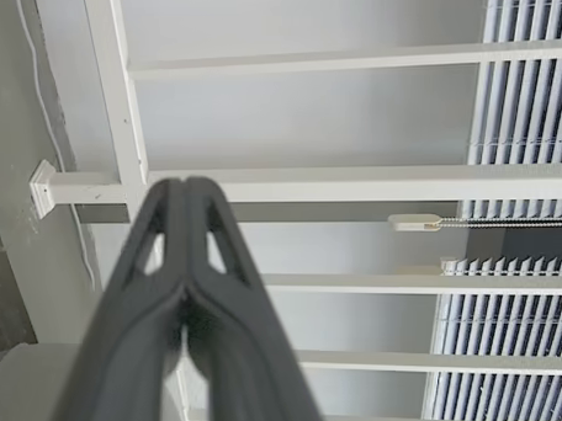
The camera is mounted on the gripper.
**Question:** Depth reading at pixel 237,143?
**Answer:** About 116.6 cm from the camera.

**Question:** How do pixel 553,49 and pixel 57,48 compare, which is closer to the camera?
**Answer:** Pixel 553,49 is closer.

**Question:** What distance separates pixel 514,364 from pixel 57,48?
**Answer:** I get 99.8 cm.

**Question:** From where this photo was taken, how far away is pixel 11,73?
**Answer:** Depth: 83.8 cm.

**Question:** please estimate depth for pixel 75,104
**Answer:** Close to 109.0 cm.

**Question:** From where this photo was taken, how far away is pixel 364,396?
**Answer:** 135.4 cm from the camera.

**Question:** So how far away from us is pixel 514,364 in this picture?
**Answer:** Maybe 118.7 cm.

